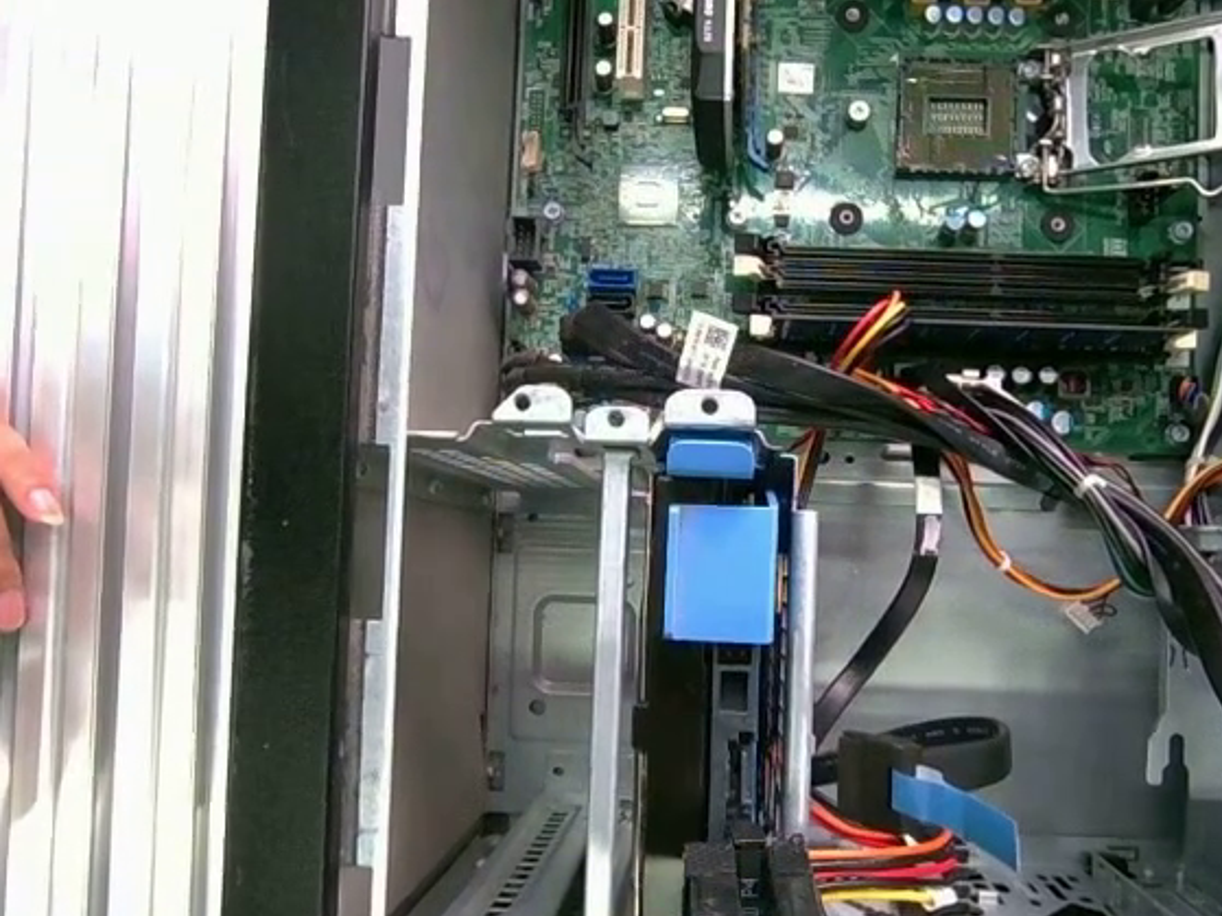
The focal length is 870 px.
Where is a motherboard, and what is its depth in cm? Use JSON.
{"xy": [766, 162], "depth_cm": 30.9}
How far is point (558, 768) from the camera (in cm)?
31.8
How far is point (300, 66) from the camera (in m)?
0.15
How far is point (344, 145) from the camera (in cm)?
15.3
